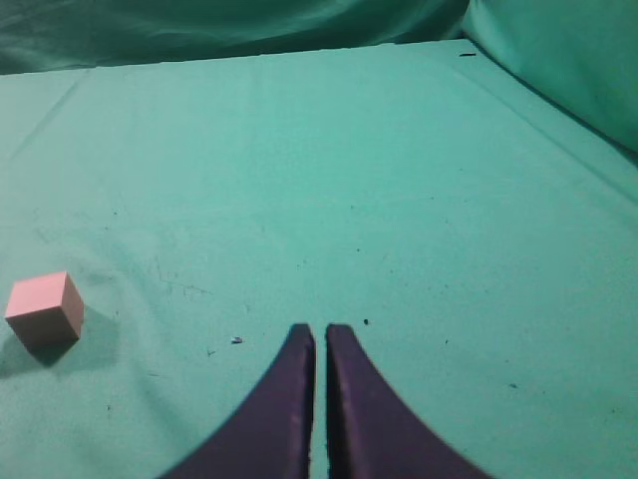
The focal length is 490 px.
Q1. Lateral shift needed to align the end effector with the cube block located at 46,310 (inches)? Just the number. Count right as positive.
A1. -5.4

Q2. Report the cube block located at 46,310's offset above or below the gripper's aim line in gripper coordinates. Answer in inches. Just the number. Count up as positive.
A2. -2.9

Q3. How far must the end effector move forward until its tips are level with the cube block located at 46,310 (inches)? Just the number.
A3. 4.6

